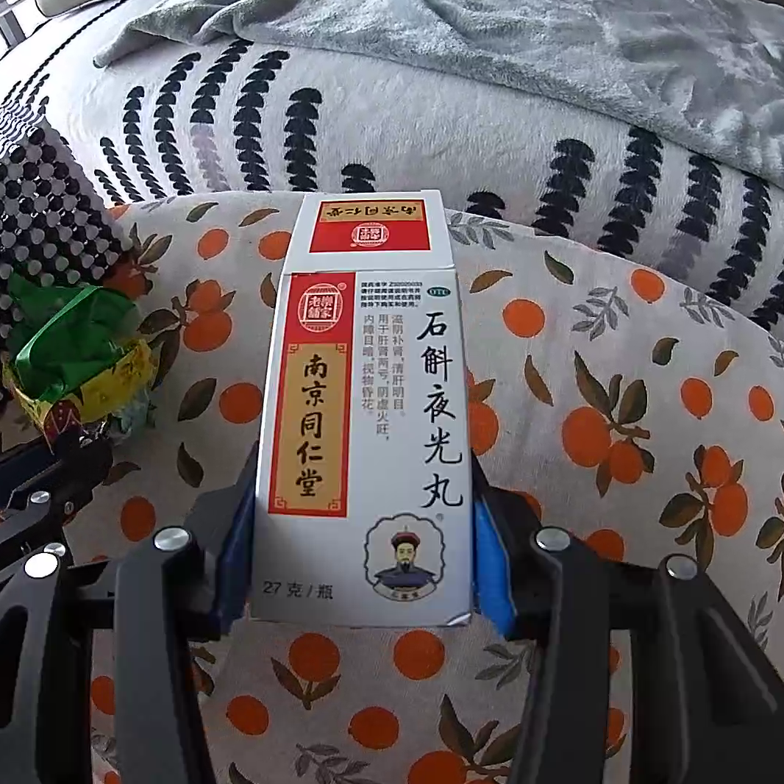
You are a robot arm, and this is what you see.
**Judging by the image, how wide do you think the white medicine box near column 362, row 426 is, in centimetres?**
4.7

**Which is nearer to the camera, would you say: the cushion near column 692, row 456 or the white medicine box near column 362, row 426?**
white medicine box

